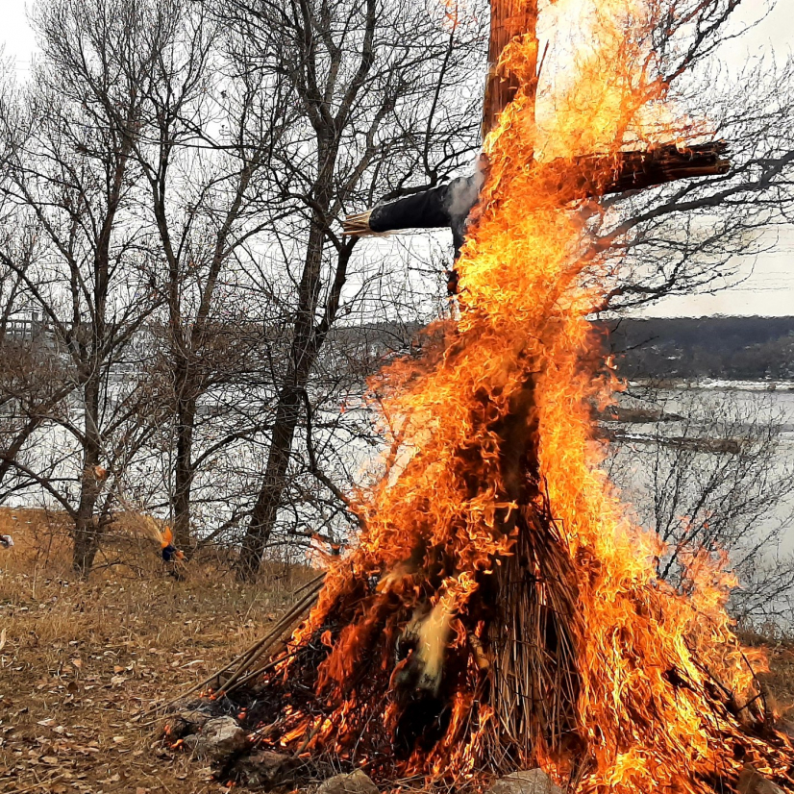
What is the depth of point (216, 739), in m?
4.691
